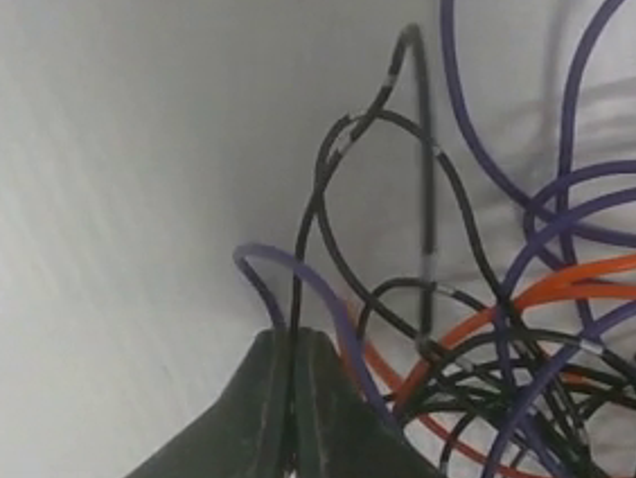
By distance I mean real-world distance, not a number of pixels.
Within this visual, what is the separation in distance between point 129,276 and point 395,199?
0.051 m

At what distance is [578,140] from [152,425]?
0.099 m

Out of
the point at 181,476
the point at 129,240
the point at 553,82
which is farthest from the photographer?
the point at 129,240

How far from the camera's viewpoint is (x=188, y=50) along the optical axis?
0.136 metres

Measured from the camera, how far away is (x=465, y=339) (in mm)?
155

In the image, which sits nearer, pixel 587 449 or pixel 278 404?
pixel 278 404

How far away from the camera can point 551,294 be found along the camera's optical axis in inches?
5.71

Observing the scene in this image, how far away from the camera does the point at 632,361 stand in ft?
0.506

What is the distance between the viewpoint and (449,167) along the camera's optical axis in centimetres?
14.0

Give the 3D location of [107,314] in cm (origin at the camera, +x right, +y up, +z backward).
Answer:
(-3.9, -1.4, -16.3)

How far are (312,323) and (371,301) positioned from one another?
0.012 metres

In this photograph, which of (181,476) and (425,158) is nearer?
(181,476)

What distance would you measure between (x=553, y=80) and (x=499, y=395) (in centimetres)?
5.6

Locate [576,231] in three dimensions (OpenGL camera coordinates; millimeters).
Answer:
(41, 1, -143)

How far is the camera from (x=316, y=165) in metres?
0.143

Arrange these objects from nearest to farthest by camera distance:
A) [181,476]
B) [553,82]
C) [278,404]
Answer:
[181,476], [278,404], [553,82]

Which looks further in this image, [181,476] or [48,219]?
[48,219]

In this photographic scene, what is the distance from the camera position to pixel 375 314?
0.509 ft

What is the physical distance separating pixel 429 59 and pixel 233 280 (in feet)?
0.171

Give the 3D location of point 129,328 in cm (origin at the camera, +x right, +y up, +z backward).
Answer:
(-3.5, -1.7, -16.4)

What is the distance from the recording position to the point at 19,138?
147 millimetres

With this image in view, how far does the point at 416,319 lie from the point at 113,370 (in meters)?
0.060

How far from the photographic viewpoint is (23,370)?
0.568 ft
